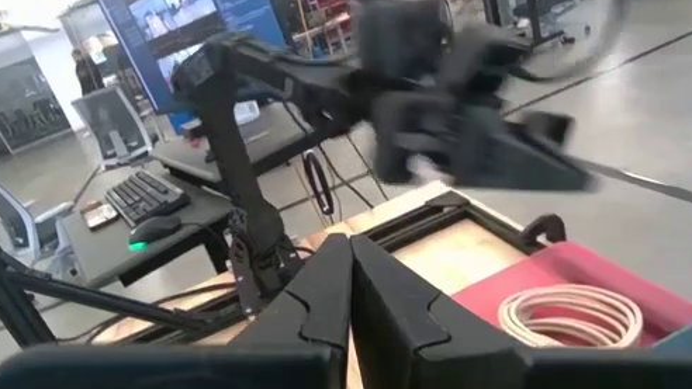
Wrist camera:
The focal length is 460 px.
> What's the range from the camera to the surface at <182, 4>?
approximately 107.2 centimetres
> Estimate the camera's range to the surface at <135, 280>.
approximately 96.0 centimetres
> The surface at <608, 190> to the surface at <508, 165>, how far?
approximately 247.2 centimetres
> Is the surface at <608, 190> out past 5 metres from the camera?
no
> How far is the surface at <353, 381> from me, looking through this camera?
approximately 59.2 centimetres
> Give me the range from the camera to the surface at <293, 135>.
approximately 119.8 centimetres
